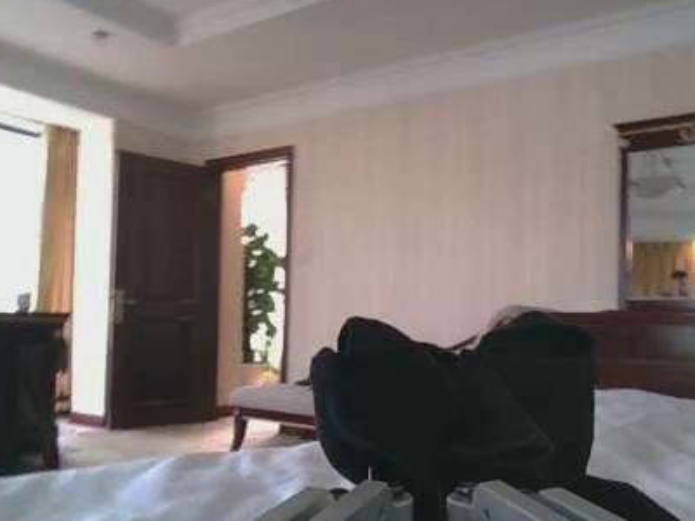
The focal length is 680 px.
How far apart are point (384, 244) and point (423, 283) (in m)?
0.398

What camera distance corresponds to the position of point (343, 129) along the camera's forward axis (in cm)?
475.7

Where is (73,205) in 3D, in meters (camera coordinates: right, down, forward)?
(-2.028, -0.399, 5.242)

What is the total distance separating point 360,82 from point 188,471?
420.8 centimetres

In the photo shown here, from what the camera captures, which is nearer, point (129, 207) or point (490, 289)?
point (490, 289)

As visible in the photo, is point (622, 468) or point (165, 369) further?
point (165, 369)

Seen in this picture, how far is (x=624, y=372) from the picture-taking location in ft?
10.001

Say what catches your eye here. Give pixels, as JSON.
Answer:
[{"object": "bunched cloth", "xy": [449, 391]}]

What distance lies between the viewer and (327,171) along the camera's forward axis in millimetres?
4808

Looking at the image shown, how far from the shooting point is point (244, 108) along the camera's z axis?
5246 millimetres

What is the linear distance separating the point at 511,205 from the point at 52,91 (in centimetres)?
304.8

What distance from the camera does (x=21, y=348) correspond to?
3.219m

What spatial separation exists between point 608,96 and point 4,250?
4.200m

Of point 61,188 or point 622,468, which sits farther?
point 61,188

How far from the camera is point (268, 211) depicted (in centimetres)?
537.0

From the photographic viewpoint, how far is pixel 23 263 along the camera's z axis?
5.151 meters

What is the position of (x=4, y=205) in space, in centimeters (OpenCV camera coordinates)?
(-246.1, -38.6, 508.7)

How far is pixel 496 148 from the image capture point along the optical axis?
4.057 m
